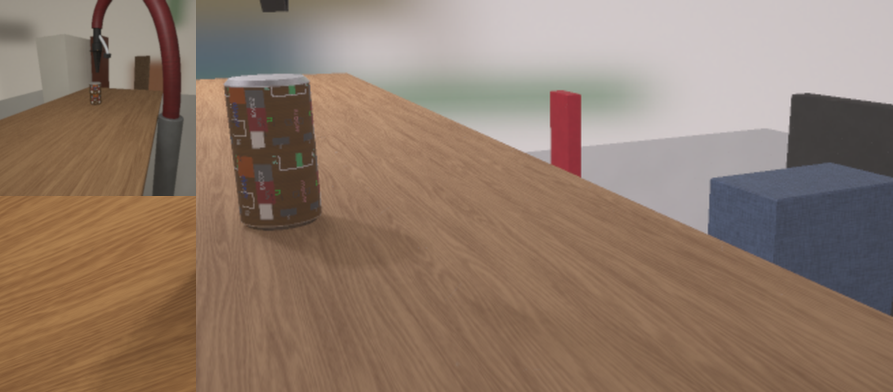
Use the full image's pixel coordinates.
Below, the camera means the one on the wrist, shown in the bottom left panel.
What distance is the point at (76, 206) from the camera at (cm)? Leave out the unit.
25.3

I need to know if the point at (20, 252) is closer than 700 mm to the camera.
yes

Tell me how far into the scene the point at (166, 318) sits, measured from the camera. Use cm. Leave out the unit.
25.7

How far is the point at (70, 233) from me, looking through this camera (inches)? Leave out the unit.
10.2

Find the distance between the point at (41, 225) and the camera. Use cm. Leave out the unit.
26.2

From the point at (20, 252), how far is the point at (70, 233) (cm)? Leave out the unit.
3.8

